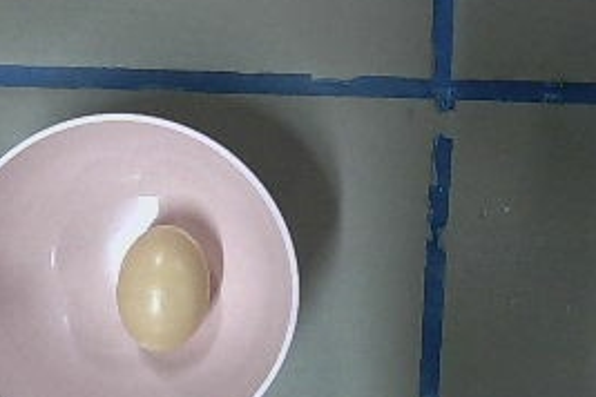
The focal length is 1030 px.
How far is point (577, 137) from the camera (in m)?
0.495
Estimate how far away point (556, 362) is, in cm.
51.4
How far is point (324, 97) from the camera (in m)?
0.493
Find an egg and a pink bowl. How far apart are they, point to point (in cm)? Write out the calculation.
Egg: pixel (166, 284), depth: about 47.0 cm
Pink bowl: pixel (45, 228), depth: about 49.1 cm
Offset in the image plane: about 6.6 cm
Depth offset = 49.1 - 47.0 = 2.1 cm
Straight-line distance = sqrt(offset in the image plane^2 + depth offset^2) = sqrt(6.6^2 + 2.1^2) = 6.9 cm
